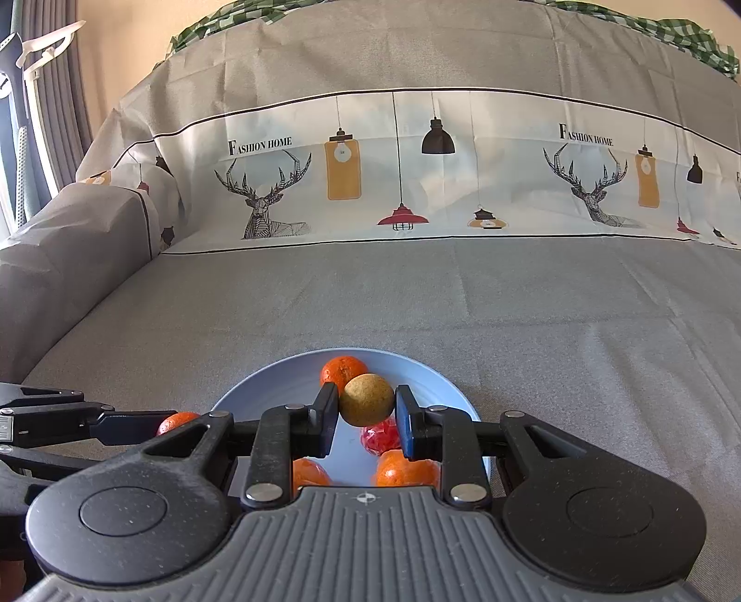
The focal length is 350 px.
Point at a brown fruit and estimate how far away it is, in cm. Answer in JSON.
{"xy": [366, 400], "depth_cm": 13.0}
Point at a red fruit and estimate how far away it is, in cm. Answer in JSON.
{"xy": [379, 437], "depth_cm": 21.4}
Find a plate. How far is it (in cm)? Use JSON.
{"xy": [292, 379], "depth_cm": 27.6}
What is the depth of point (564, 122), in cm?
49.5
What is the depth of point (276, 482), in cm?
6.1
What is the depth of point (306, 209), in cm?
59.7
